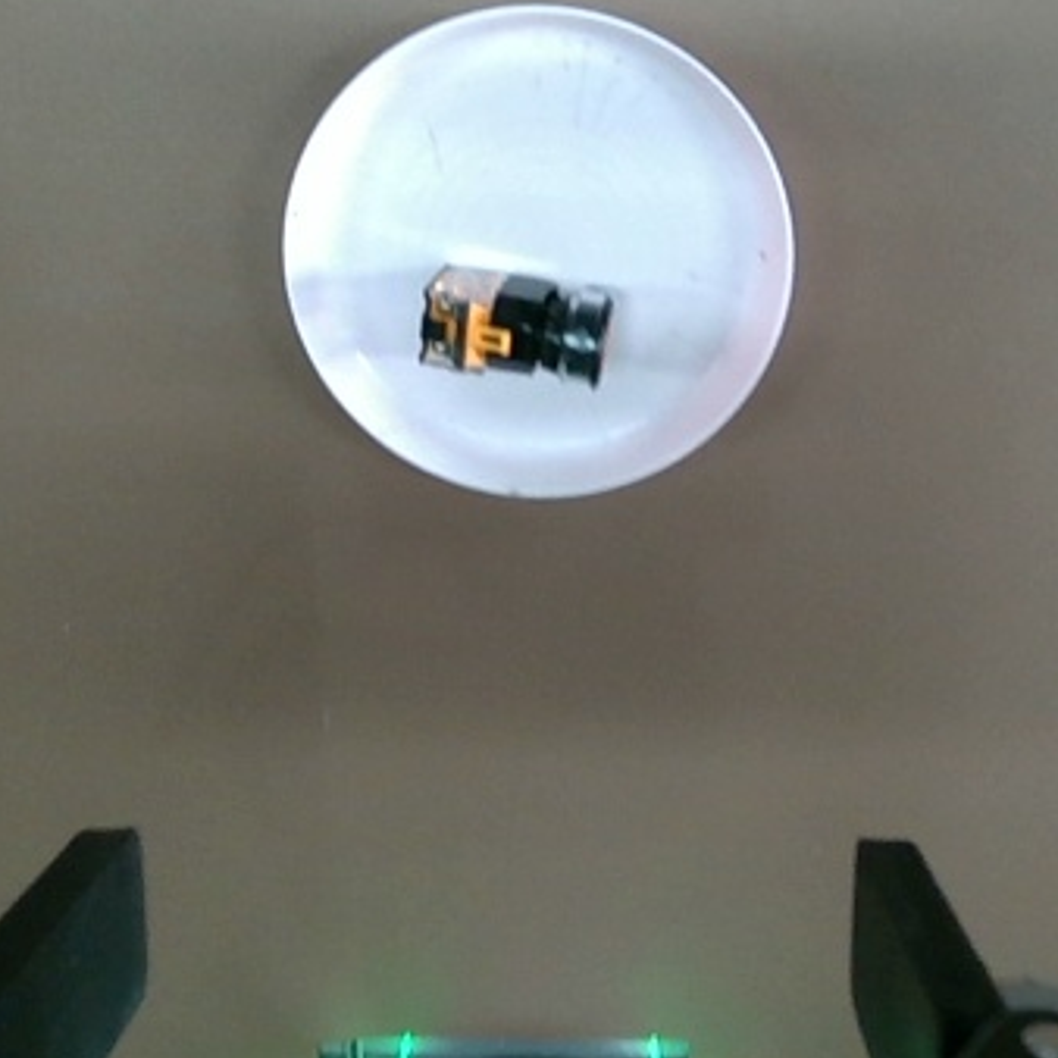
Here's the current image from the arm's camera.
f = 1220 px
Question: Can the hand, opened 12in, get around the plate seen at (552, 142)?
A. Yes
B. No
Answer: A.

